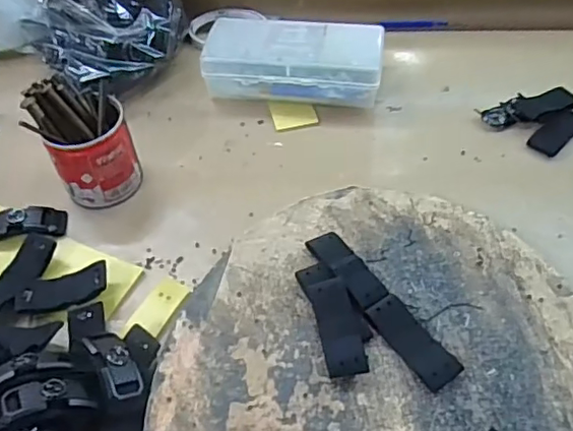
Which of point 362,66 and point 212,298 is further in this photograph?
point 362,66

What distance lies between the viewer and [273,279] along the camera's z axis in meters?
0.415

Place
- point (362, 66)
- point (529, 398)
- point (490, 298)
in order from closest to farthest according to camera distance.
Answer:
point (529, 398), point (490, 298), point (362, 66)

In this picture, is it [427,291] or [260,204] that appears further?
[260,204]

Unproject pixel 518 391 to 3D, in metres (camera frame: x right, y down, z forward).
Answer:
(0.141, 0.107, 0.354)

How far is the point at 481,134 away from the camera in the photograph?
52.6cm

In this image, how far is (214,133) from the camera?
54.6 cm

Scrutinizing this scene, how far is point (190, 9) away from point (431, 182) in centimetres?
35.8

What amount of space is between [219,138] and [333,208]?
0.146 metres

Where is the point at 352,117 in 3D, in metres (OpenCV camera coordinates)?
(0.062, -0.092, 0.547)

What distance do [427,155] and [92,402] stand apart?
0.334 metres

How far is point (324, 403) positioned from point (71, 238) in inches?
9.60

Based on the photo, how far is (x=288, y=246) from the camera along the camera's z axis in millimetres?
433

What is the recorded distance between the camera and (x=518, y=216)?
46.3 centimetres

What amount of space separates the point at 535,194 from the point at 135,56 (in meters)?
0.385

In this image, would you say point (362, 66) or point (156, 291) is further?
point (362, 66)

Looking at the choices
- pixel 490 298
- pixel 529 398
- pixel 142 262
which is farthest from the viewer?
pixel 142 262

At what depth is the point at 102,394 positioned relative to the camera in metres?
0.356

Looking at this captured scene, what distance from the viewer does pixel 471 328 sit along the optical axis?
15.04 inches

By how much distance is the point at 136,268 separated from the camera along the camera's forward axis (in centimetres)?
43.9

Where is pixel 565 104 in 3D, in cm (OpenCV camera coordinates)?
(25.4, -10.1, 52.9)

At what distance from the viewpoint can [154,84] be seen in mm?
595

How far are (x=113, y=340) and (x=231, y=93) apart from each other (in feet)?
0.898
